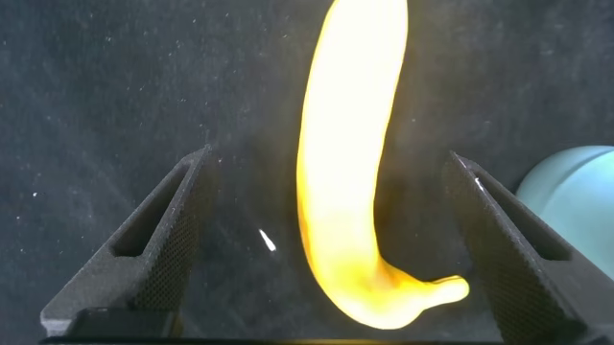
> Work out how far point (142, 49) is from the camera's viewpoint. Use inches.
approx. 4.7 inches
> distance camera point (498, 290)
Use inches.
approx. 3.3 inches
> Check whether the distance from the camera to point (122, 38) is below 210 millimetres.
yes
